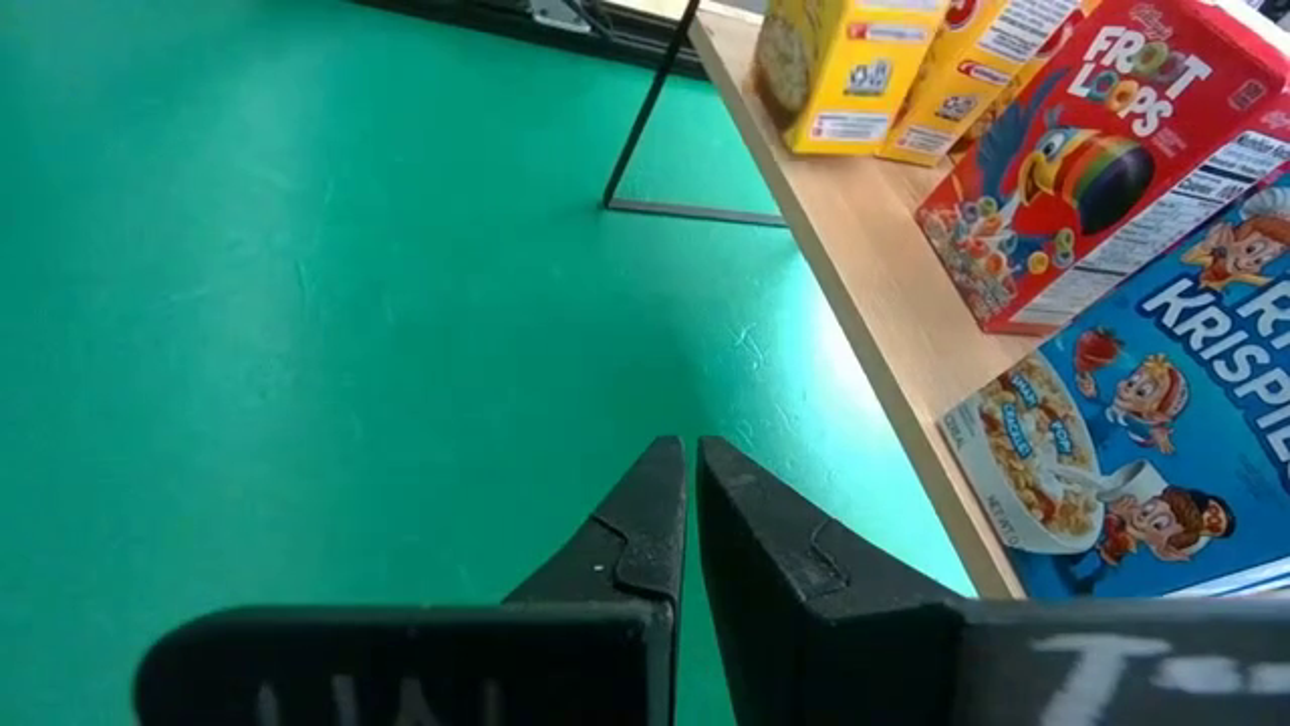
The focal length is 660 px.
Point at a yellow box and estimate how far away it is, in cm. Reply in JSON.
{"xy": [839, 47], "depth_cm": 27.0}
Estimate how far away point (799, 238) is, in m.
0.283
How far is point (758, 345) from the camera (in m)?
0.443
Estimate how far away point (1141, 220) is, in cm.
23.0
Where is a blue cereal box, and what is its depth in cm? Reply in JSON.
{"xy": [1121, 440], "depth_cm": 17.4}
